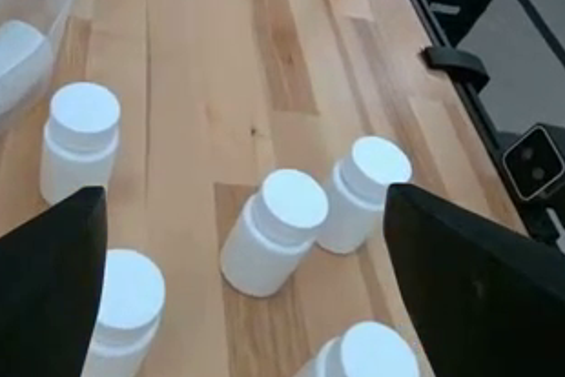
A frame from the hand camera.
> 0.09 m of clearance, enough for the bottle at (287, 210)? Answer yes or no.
Yes
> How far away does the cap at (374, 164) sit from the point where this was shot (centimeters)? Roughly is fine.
33 cm
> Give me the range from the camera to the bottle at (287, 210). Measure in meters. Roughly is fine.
0.29 m
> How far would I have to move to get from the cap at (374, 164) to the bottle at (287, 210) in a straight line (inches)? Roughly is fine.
3 in
